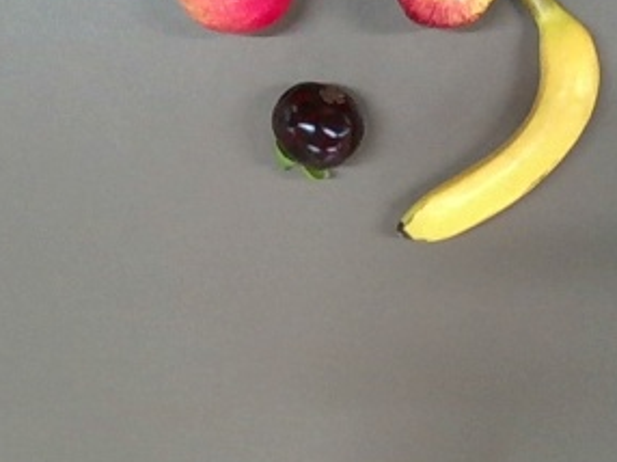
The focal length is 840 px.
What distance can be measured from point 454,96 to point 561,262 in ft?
0.481

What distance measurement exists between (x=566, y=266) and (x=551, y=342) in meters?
0.060

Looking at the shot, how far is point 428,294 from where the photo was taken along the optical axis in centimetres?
62.1

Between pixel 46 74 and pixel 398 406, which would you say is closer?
pixel 46 74

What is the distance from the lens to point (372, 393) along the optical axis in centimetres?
64.6

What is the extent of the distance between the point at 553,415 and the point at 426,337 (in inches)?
4.65

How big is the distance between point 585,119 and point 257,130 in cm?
22.8

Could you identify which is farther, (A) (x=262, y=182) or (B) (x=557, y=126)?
(A) (x=262, y=182)

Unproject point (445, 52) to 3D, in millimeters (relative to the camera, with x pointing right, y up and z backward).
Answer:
(96, 124, -574)

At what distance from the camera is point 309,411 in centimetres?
65.5

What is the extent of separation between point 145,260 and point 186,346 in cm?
7.4

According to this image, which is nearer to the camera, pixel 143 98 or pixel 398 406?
pixel 143 98

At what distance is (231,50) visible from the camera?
0.588 metres

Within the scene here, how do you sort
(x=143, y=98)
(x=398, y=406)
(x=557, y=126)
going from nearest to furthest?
(x=557, y=126) < (x=143, y=98) < (x=398, y=406)

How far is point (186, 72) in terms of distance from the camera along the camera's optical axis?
1.952 ft

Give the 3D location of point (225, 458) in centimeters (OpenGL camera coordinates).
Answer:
(-6.5, -18.1, -67.2)

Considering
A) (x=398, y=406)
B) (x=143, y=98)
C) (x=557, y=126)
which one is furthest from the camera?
(x=398, y=406)

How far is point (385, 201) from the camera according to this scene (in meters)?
0.606

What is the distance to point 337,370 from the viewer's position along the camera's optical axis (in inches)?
25.34

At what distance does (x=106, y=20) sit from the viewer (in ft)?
1.938

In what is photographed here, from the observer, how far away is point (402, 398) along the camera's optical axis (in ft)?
2.115

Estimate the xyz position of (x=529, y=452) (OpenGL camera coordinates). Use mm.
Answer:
(174, -173, -647)

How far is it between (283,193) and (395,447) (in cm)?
22.1
